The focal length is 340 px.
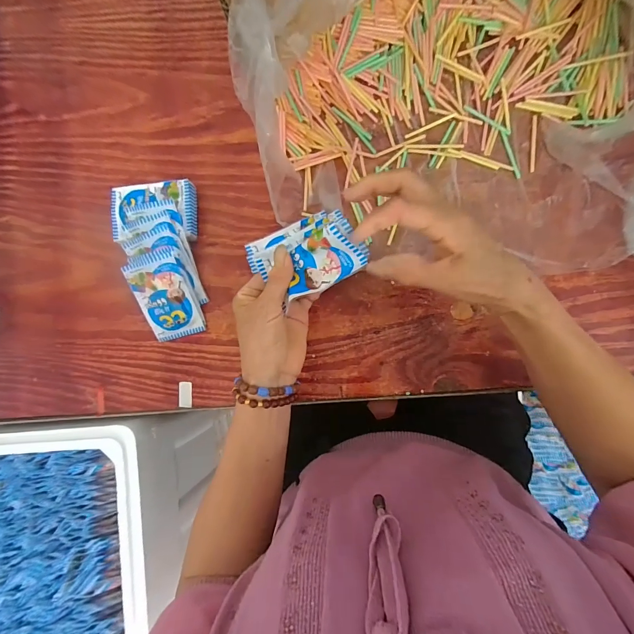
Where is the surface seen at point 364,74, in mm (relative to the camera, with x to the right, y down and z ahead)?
(56, -289, 405)

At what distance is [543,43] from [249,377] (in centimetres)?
49.1

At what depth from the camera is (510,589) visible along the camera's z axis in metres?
0.17

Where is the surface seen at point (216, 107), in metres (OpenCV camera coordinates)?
(-0.131, -0.273, 0.441)

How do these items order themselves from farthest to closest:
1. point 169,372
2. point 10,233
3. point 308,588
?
point 10,233 → point 169,372 → point 308,588

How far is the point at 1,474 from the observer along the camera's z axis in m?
0.48

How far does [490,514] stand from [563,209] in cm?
32.5

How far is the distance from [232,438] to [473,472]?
0.701 feet

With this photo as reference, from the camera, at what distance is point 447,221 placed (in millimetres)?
240

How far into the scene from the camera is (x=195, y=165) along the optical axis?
443 millimetres

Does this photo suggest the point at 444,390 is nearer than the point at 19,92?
Yes

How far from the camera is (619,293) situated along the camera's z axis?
0.37 meters

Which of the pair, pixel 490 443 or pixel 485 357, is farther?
pixel 490 443

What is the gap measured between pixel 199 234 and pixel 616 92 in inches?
19.80

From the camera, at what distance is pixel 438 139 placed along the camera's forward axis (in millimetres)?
399

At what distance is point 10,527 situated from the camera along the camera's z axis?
47.6cm

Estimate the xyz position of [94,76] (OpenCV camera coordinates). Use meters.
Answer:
(-0.307, -0.333, 0.469)

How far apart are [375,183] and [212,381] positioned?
311mm

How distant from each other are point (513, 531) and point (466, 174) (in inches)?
13.96

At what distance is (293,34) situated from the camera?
314 millimetres

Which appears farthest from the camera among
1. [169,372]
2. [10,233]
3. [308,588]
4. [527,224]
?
[10,233]

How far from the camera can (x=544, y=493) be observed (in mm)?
701

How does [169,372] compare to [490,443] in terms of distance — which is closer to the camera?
[169,372]
